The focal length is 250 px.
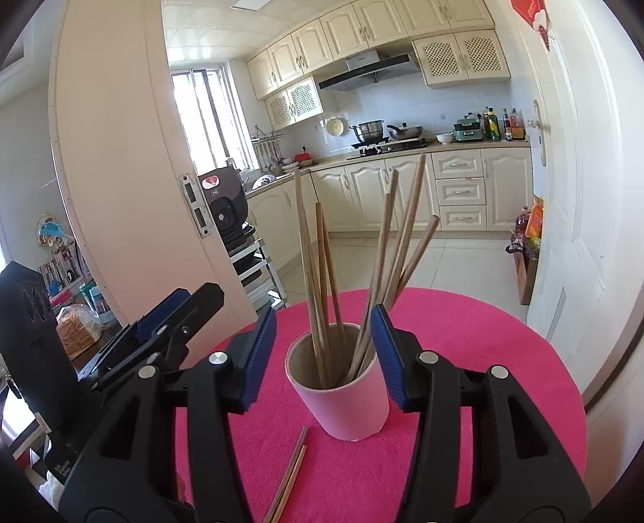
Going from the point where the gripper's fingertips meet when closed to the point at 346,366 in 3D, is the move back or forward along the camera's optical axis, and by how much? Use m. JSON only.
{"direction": "forward", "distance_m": 0.083}

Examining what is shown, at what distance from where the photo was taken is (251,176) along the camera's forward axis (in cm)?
253.1

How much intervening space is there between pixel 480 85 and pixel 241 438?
251.5 centimetres

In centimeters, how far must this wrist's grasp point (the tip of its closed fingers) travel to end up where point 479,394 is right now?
8.7

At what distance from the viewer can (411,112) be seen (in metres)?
2.005

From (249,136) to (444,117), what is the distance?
200.7 cm

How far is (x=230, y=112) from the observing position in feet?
7.716

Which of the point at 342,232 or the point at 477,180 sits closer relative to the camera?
the point at 477,180

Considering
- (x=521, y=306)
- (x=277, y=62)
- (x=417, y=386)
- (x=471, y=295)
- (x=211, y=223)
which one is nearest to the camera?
(x=417, y=386)

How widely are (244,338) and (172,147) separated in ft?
1.612

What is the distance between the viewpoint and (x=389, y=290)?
16.9cm

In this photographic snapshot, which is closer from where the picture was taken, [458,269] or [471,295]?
[471,295]

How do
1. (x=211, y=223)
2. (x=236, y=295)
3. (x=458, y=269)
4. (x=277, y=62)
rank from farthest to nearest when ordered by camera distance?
(x=277, y=62)
(x=458, y=269)
(x=236, y=295)
(x=211, y=223)

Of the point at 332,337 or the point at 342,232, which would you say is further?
the point at 342,232

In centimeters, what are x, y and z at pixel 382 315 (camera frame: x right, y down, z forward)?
(2.7, 3.1, 11.0)

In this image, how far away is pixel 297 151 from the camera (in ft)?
9.724

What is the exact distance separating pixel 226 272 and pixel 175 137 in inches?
12.78

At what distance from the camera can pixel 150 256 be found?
389 millimetres

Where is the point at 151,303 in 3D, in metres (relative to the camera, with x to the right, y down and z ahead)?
(-0.334, 0.107, 0.385)

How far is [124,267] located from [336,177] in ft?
7.004

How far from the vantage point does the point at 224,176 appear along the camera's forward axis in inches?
35.28

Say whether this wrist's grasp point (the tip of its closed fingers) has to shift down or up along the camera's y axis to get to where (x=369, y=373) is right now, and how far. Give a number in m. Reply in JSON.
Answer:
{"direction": "down", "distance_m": 0.058}

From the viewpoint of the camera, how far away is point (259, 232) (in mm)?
1940

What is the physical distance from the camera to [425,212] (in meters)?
1.987

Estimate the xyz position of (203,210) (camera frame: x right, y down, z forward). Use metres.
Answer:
(-0.263, -0.080, 0.490)

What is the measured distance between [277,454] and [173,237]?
42.1 centimetres

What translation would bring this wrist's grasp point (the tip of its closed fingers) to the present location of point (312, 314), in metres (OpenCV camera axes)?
(-0.011, 0.024, 0.091)
